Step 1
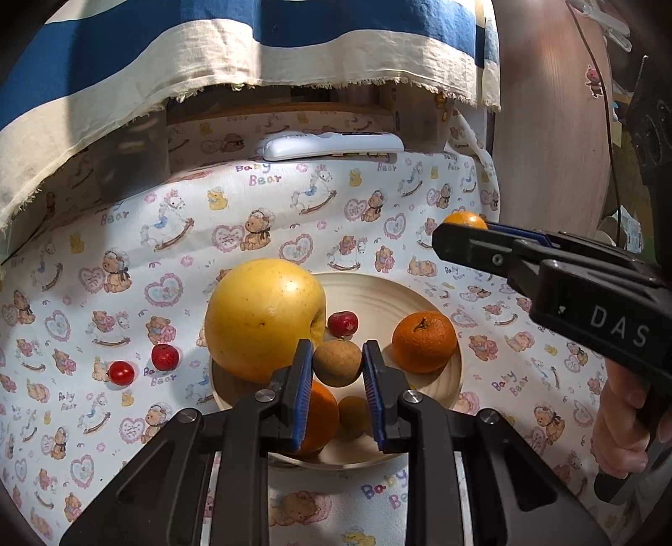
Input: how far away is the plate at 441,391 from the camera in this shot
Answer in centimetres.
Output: 16.4 cm.
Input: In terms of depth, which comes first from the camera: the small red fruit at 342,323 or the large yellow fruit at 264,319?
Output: The large yellow fruit.
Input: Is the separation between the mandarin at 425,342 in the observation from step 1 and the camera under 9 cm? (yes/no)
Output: No.
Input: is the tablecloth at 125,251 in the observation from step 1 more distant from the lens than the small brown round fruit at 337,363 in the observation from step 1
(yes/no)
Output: Yes.
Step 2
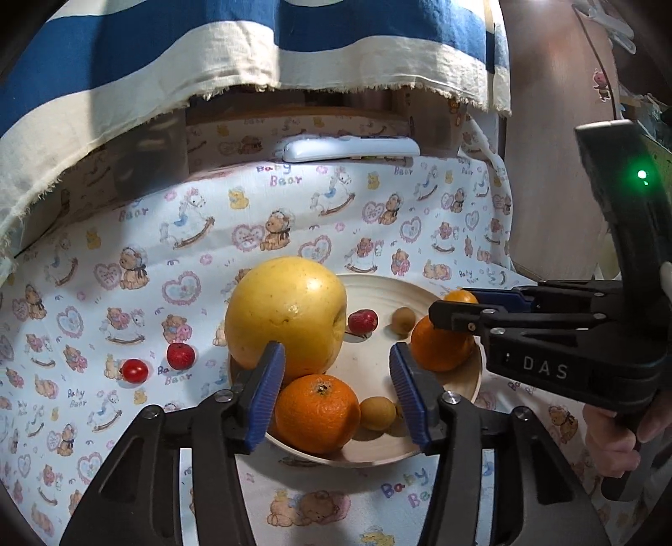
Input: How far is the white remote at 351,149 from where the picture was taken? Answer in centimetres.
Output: 21.6 cm.
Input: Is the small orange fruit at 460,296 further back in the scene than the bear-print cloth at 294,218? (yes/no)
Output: No.
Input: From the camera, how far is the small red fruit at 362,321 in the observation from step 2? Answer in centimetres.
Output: 21.3 cm.
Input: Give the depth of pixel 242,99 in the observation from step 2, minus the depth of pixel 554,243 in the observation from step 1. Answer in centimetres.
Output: 17.1 cm.
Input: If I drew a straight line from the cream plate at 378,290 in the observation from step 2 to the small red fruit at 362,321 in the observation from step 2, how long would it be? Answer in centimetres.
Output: 6.2 cm.
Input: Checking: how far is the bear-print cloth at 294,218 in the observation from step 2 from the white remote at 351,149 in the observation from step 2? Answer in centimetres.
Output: 8.4 cm.
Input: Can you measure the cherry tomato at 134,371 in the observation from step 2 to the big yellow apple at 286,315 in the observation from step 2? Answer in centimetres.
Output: 16.6 cm.
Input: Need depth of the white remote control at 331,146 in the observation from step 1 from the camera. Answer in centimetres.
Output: 21.1 cm.
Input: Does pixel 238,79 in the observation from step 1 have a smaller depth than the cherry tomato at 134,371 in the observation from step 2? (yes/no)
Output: Yes.
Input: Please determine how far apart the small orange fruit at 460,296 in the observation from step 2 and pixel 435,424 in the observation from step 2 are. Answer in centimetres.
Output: 11.2 cm.
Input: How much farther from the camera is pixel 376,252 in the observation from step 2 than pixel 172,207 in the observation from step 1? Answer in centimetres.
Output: 13.3 cm.
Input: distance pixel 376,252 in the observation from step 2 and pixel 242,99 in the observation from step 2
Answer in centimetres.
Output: 27.6 cm.
